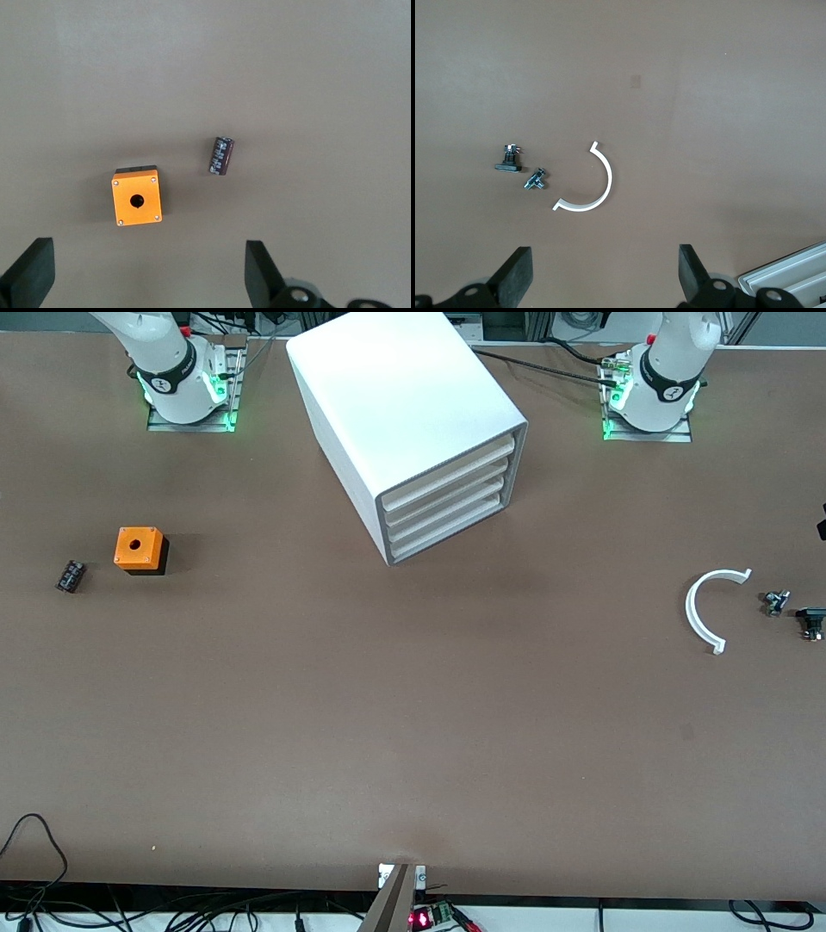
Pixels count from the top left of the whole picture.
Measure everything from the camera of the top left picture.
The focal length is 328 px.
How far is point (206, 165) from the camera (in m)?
0.576
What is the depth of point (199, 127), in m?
0.564
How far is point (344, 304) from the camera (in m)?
0.642
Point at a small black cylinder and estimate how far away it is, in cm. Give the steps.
Pixel: (218, 155)
Edges: (216, 174), (225, 138)
Apparent size = √((225 − 216)² + (174 − 138)²) = 37 px
True size ≈ 6.4 cm
Distance = focal length × true size / apparent size = 328 × 6.4 / 37 = 56.7 cm
